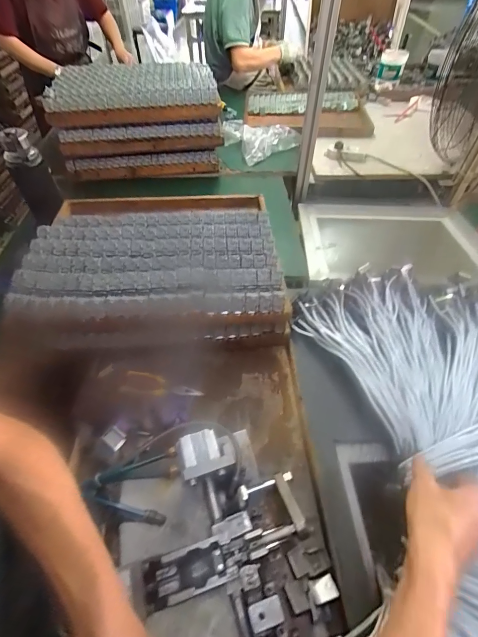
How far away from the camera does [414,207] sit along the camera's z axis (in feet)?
3.47

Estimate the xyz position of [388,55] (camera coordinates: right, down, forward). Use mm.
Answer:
(715, -1257, 1508)

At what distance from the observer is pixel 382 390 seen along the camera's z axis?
0.55 meters

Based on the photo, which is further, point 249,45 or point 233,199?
point 249,45

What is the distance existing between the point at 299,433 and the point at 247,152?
0.95 meters

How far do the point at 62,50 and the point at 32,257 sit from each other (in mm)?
1434

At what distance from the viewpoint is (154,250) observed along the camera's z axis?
61.9 cm

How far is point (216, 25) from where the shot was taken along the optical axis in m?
1.40

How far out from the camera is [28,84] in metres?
1.42

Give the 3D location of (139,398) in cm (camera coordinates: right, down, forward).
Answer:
(-17.8, 14.4, 56.5)

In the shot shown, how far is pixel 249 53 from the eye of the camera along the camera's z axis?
4.712ft

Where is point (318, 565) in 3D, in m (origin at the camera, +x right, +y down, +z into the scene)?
(0.108, 0.335, 0.428)

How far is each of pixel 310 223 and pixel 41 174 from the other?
0.74m

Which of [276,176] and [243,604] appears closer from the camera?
[243,604]

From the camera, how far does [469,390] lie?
51.2 cm

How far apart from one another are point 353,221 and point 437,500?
929mm

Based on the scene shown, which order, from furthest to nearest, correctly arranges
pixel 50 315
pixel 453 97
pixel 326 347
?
1. pixel 453 97
2. pixel 326 347
3. pixel 50 315

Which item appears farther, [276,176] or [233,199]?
[276,176]

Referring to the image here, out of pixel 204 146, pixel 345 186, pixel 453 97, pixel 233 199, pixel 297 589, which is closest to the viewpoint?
pixel 297 589

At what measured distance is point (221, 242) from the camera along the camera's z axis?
63.3cm

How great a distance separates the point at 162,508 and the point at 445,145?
4.288 feet

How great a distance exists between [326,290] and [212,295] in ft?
0.83

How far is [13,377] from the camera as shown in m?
0.59
